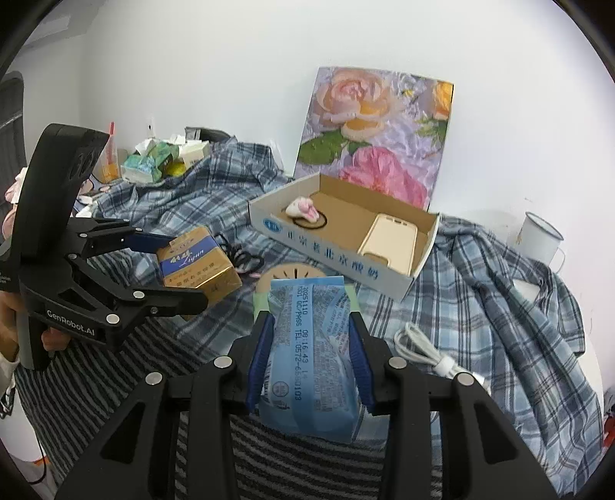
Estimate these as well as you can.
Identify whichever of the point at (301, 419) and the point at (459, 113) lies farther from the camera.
It's the point at (459, 113).
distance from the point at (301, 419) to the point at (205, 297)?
It's about 0.100 m.
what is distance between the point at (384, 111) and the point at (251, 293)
I'd say 0.406 m.
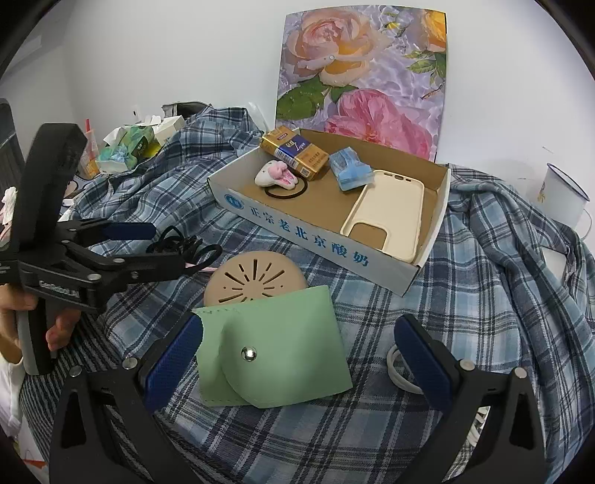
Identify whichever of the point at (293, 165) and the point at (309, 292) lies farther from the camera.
It's the point at (293, 165).
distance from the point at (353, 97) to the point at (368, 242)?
It's about 0.253 m.
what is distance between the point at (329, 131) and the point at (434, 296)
I'd say 0.307 m.
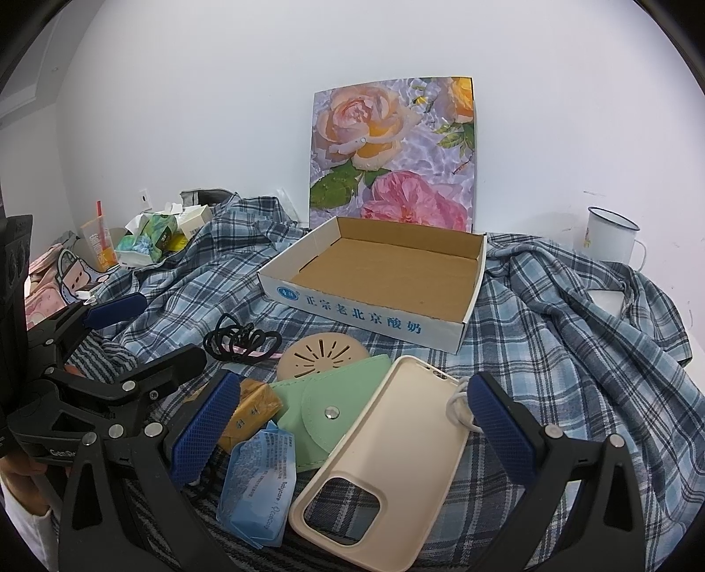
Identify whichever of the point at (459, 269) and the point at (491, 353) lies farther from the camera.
It's the point at (459, 269).
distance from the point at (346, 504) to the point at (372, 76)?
It's about 0.596 m.
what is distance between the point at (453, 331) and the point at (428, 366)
I'd say 0.039 m.
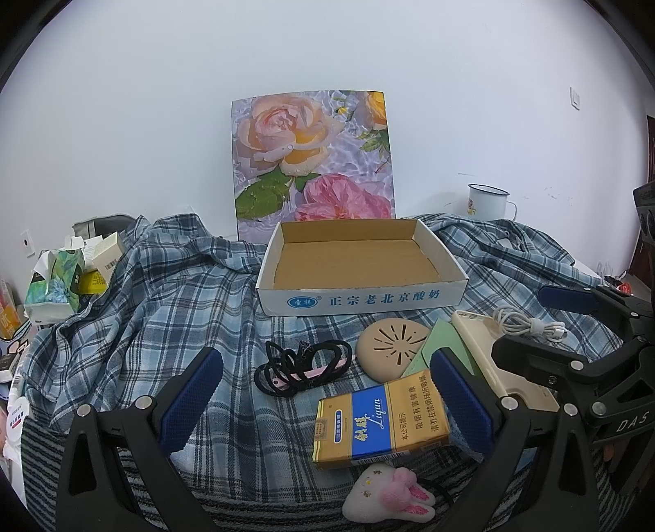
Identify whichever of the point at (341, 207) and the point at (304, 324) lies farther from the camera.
It's the point at (341, 207).
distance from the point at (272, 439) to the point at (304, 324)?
It's about 0.137 m.
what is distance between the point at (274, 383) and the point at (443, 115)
I'd say 0.648 m.
